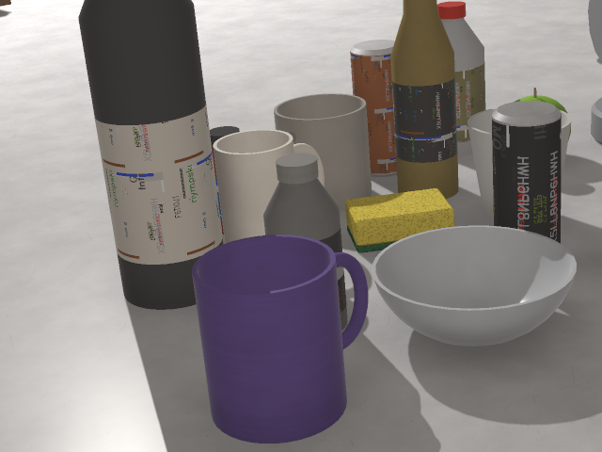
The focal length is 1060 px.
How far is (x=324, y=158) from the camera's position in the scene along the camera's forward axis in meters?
1.005

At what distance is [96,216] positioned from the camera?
42.17 inches

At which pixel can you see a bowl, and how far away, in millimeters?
(474, 282), 829 millimeters

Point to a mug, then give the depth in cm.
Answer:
(276, 335), 63.9 cm

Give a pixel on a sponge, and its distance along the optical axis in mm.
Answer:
[395, 217], 921 mm

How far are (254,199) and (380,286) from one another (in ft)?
0.559

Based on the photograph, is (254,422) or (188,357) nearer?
(254,422)

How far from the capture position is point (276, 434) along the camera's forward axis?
66.5 centimetres

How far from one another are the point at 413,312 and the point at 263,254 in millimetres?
110

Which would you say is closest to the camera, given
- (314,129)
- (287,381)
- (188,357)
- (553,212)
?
(287,381)

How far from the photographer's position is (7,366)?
2.598 feet

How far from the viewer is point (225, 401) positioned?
67.0cm

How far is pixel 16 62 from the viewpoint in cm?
178.0

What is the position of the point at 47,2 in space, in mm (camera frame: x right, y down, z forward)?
(-555, -489, 2331)

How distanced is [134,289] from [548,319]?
12.89 inches

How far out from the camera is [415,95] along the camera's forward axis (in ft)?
3.253

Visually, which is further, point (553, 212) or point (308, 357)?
point (553, 212)

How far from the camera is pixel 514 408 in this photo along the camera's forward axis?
681mm

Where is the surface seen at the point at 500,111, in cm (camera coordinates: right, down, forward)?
(15.5, -8.9, 82.5)

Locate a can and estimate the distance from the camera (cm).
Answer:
(528, 167), 81.6 cm

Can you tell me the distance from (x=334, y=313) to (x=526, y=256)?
21.7 centimetres
